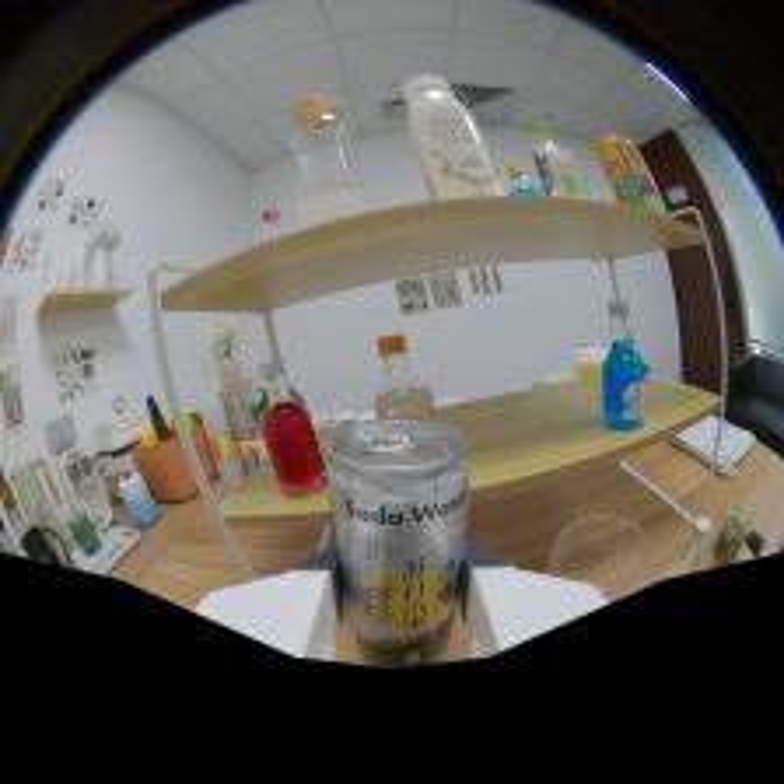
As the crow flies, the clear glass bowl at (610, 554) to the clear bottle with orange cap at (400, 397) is seventeen centimetres.
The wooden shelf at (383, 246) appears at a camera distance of nineteen centimetres.
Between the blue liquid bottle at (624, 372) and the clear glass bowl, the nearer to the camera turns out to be the clear glass bowl.
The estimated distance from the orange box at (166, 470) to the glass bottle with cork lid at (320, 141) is sixty-eight centimetres.
